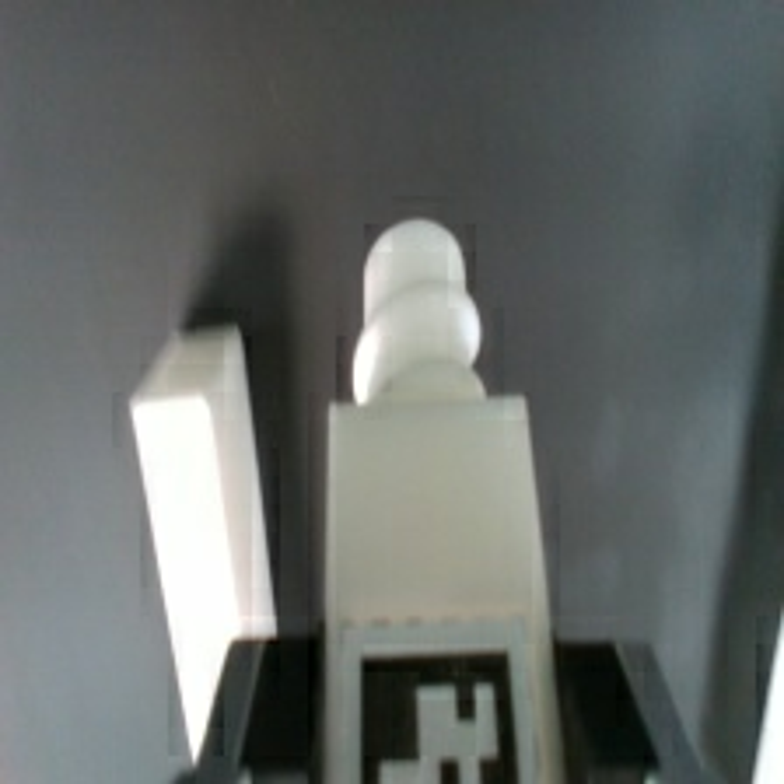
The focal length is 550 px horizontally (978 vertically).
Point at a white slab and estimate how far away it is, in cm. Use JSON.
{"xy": [201, 491], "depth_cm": 15.3}
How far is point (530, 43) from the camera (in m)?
0.15
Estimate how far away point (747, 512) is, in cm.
18.1
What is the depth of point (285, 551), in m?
0.19
